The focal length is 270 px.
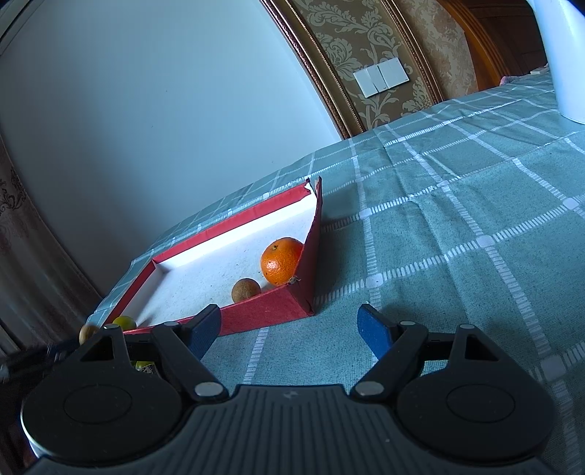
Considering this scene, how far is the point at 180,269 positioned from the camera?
417 millimetres

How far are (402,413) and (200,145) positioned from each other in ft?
3.100

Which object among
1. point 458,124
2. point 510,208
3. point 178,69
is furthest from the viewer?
point 178,69

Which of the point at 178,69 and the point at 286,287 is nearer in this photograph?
the point at 286,287

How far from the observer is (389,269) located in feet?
0.632

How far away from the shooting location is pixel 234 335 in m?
0.221

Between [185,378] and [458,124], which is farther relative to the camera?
[458,124]

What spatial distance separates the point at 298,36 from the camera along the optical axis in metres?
0.640

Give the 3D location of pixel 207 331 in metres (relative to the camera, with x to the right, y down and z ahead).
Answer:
(-0.037, 0.039, 0.114)

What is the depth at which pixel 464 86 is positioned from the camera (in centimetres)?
76.2

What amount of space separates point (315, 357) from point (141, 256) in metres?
0.681

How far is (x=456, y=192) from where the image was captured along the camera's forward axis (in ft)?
0.725

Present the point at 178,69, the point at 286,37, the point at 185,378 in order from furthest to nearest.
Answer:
the point at 178,69 → the point at 286,37 → the point at 185,378

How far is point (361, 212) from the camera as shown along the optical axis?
28.5cm

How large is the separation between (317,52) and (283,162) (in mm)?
390

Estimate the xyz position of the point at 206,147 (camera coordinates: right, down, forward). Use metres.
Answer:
(-0.283, -0.329, 0.856)

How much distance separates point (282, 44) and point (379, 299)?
881 mm

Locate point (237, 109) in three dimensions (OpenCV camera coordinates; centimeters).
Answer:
(-17.0, -44.4, 80.7)

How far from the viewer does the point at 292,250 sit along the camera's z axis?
22.4 cm

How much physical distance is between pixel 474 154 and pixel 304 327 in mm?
278

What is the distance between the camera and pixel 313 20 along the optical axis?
2.042 ft

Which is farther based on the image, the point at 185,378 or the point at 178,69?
the point at 178,69

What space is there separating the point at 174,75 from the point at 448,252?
0.952 m
